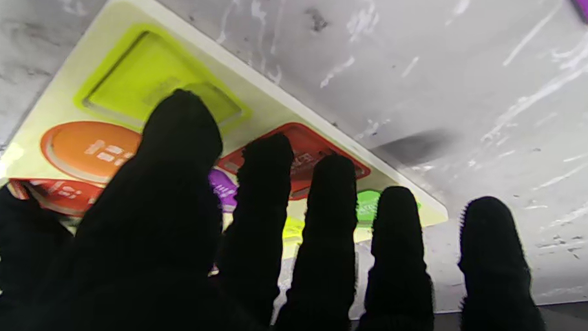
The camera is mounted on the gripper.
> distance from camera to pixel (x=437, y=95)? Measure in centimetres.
11.7 cm
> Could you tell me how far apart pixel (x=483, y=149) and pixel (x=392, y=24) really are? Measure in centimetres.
7.6 cm
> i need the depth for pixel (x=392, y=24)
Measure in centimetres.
9.4 cm
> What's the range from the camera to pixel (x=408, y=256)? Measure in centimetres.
13.2 cm
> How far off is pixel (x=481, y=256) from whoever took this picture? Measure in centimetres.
12.3 cm
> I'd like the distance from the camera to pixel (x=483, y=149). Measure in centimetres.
14.2 cm
